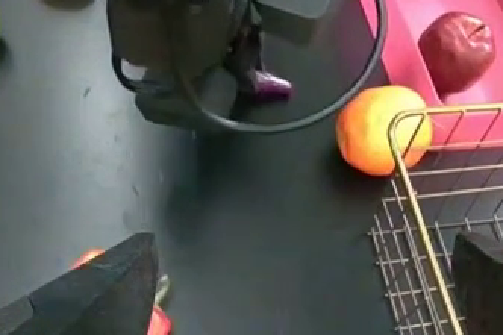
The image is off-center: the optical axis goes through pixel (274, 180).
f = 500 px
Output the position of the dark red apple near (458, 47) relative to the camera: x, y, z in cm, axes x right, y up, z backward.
(15.8, 10.8, -41.7)

